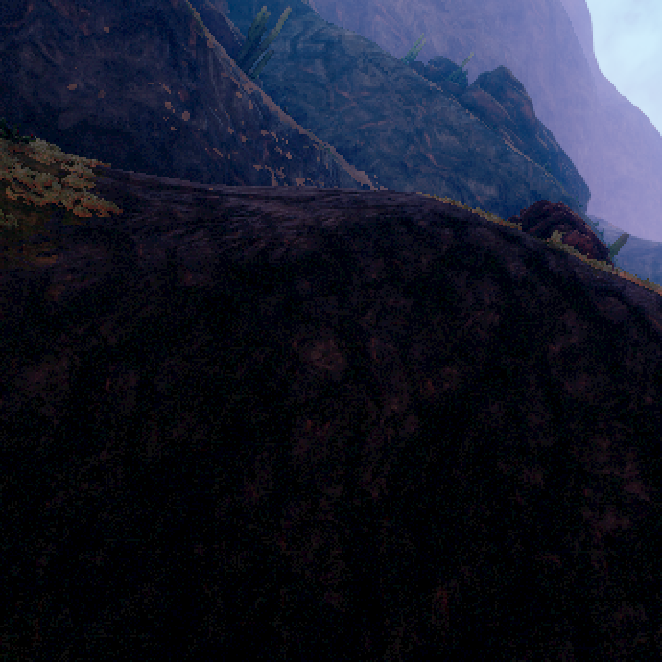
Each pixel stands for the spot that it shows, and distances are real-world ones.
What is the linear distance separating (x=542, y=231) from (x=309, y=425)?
496 inches

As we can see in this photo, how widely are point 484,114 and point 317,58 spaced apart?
1508 cm

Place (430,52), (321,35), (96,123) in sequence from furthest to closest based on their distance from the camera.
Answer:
(430,52) > (321,35) > (96,123)

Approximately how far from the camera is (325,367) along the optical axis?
9472 mm

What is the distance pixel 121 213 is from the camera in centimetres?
1271

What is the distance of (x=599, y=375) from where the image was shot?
9.23 m

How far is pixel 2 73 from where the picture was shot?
75.2ft

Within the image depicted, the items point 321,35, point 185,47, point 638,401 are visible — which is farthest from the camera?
point 321,35

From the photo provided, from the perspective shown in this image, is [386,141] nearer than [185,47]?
No

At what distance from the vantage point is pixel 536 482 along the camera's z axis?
7923mm

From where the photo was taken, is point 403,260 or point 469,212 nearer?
point 403,260

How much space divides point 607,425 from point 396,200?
31.6ft

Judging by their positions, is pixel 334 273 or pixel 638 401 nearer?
pixel 638 401

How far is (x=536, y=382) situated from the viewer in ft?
30.3

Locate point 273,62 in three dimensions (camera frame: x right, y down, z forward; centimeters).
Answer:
(-431, -2241, 5874)

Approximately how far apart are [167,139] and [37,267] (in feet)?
60.3

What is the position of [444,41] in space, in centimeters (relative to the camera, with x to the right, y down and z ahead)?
(1461, -3471, 8120)

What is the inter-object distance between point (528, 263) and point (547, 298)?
140 cm

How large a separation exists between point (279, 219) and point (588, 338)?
6.88 m

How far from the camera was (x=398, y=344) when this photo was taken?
32.8 ft

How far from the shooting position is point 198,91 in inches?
1222

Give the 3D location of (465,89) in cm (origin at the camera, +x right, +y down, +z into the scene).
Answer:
(1303, -2205, 6080)

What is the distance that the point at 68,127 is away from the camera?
23880mm
